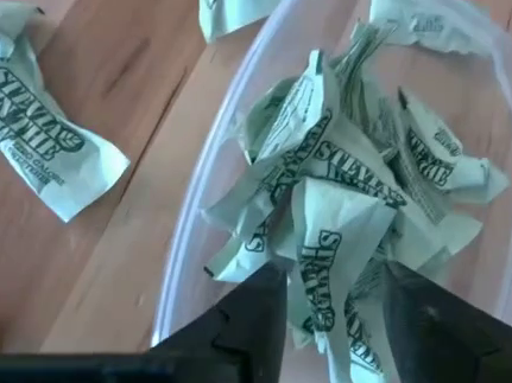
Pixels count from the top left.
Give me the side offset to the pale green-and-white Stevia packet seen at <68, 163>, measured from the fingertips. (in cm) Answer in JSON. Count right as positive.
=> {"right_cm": -8.4}
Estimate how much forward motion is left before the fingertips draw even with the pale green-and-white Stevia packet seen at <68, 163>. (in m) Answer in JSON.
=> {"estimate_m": 0.021}
